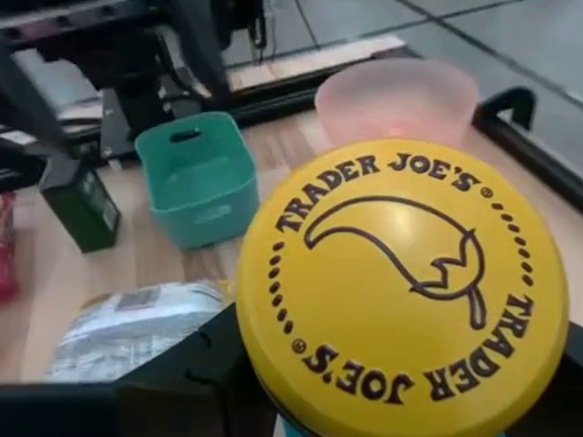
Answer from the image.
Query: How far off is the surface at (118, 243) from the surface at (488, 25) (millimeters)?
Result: About 3277mm
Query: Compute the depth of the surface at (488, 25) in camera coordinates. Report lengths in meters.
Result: About 2.992m
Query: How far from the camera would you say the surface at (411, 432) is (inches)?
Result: About 2.0in
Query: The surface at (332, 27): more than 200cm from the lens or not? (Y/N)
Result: Y
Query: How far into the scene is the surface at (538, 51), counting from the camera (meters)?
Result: About 2.588m
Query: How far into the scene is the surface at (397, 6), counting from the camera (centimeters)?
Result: About 345.9cm
